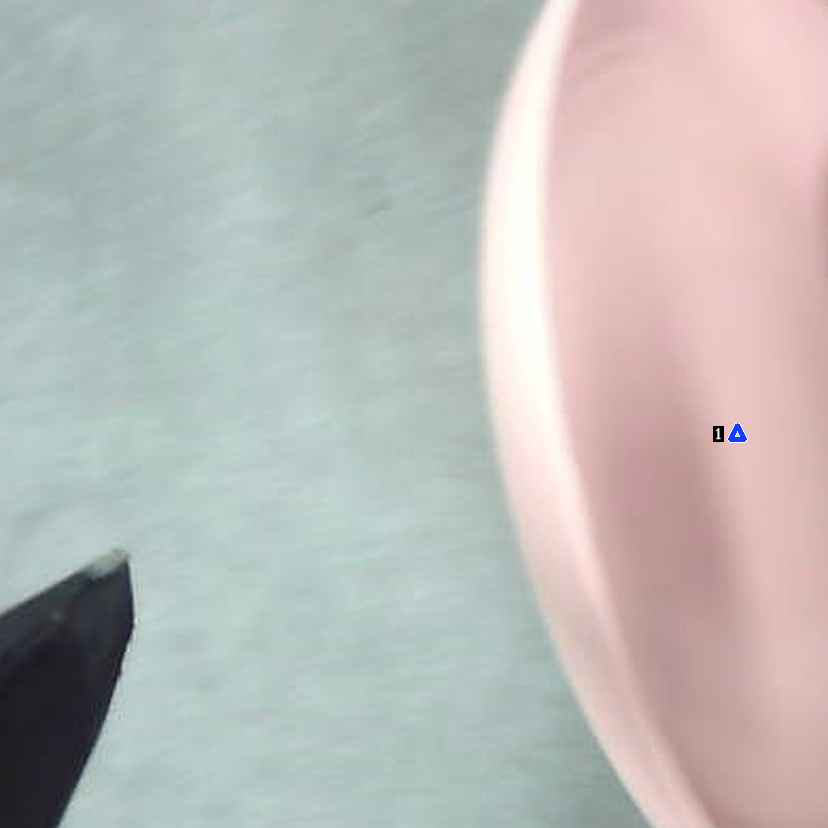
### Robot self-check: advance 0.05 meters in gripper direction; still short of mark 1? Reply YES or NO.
YES

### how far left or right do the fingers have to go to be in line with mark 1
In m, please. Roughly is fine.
Maybe 0.05 meters to the right.

